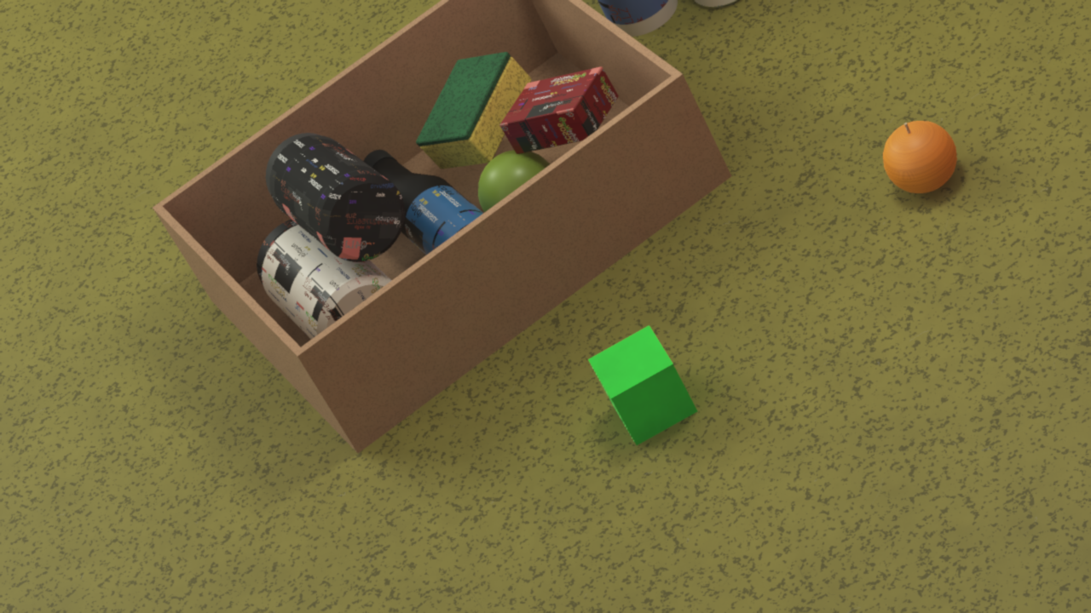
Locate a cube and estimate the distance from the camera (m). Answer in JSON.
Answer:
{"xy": [643, 385], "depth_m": 2.680}

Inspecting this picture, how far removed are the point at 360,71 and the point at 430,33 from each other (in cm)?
7.3

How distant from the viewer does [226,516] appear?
9.339ft

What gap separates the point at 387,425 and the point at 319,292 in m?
0.13

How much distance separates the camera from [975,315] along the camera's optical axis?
2667 millimetres

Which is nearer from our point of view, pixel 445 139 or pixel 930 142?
pixel 930 142

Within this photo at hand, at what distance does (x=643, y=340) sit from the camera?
2.71 metres

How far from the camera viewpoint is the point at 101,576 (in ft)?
9.36

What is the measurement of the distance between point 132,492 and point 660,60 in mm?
585

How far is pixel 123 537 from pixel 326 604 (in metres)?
0.25

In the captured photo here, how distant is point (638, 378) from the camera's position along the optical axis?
268.1 centimetres

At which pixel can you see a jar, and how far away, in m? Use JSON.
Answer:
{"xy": [335, 197], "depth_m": 2.827}

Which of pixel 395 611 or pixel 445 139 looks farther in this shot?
pixel 445 139

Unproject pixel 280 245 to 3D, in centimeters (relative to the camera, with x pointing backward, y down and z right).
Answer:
(-293.9, -5.3, -22.9)

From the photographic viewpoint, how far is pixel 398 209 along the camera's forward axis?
9.363 ft

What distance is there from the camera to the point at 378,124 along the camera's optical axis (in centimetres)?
306.4

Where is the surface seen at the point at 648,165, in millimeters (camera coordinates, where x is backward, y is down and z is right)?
(-2857, -119, 86)

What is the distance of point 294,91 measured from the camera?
10.677 feet
